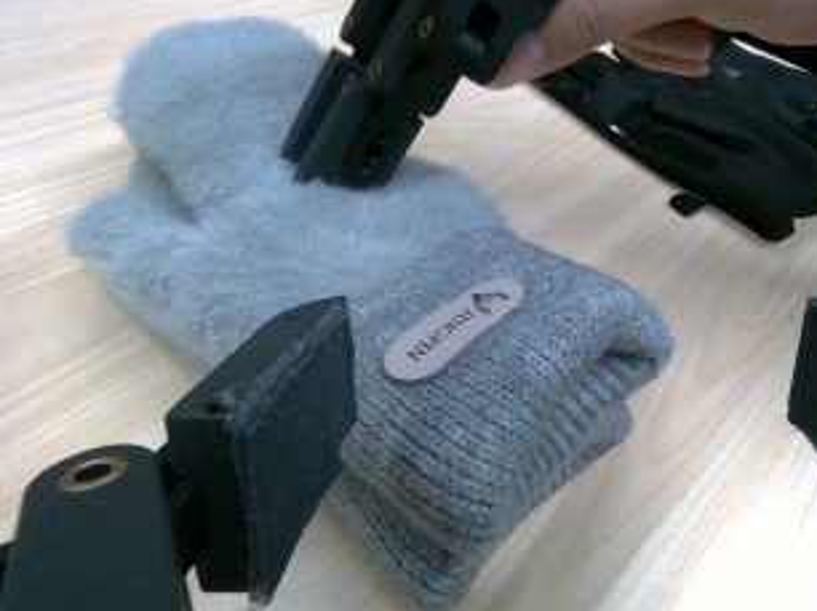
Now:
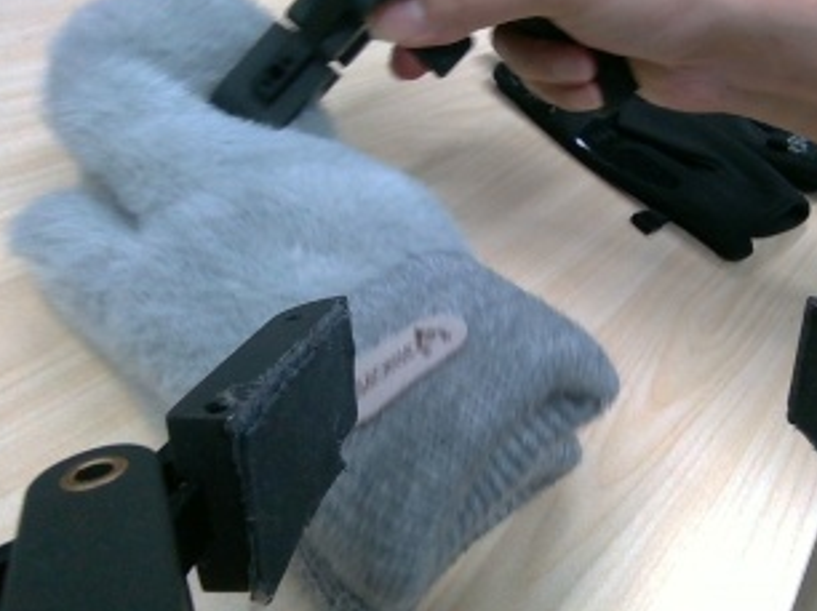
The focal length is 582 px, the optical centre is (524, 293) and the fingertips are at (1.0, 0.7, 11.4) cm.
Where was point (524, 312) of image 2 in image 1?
[577, 274]
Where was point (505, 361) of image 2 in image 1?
[565, 314]
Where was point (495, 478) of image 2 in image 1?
[557, 437]
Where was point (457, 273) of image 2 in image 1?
[505, 246]
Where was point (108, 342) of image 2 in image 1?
[173, 324]
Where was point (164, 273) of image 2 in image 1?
[226, 256]
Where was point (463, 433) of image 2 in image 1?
[530, 383]
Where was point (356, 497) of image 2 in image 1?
[429, 446]
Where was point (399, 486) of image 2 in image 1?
[470, 436]
